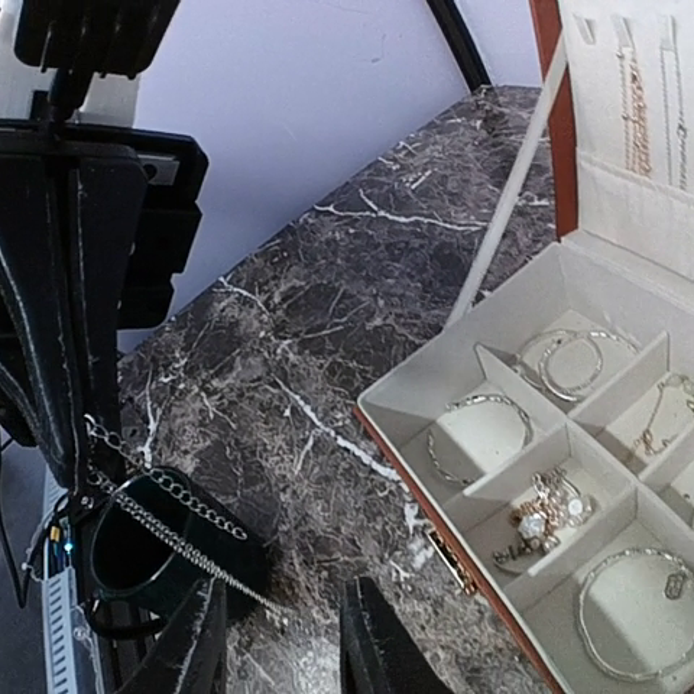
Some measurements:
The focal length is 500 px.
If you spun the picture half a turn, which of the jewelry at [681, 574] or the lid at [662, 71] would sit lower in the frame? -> the lid
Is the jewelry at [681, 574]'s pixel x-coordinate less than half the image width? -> no
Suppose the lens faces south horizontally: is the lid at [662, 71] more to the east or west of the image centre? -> west
